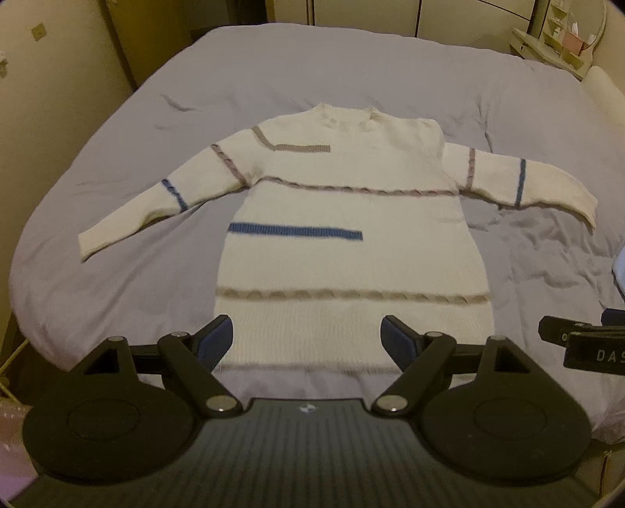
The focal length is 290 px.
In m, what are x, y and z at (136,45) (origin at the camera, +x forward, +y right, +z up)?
(1.354, -1.226, 1.442)

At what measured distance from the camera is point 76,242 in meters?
0.48

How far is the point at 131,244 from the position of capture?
487 mm

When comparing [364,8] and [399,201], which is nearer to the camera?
[399,201]

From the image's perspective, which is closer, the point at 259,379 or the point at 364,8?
the point at 259,379

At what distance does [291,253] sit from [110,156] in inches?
23.88

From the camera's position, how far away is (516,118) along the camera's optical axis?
2.070 feet

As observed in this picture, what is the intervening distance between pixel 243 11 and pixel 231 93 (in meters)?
2.97

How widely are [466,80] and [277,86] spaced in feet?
2.17

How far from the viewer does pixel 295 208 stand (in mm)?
512

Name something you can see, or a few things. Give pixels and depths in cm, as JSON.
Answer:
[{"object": "bed", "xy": [274, 67], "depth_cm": 81.1}]

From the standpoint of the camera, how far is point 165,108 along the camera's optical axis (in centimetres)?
72.0

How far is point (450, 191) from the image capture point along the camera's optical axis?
549 mm

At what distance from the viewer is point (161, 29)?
4.941ft

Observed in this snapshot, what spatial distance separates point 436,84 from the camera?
77.6 cm

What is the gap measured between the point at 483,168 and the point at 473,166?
28mm

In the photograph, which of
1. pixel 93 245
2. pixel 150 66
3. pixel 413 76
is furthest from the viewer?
pixel 150 66

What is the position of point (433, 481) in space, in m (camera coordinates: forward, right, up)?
(0.037, 0.022, -0.041)
